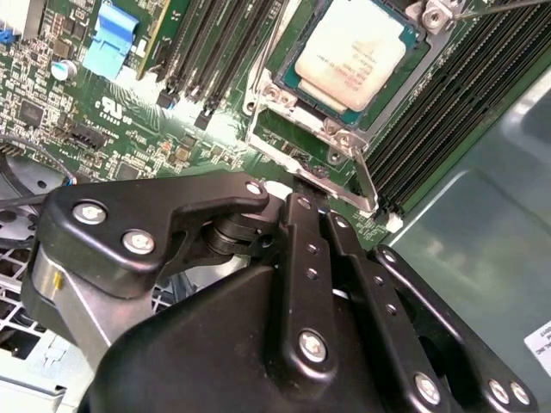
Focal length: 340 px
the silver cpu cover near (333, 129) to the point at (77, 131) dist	13.8 cm
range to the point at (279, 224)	11.7 cm
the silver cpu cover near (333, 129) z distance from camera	18.7 cm
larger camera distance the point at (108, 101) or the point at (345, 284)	the point at (108, 101)
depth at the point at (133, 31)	16.3 cm
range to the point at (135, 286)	6.8 cm
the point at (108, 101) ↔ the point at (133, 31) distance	4.0 cm
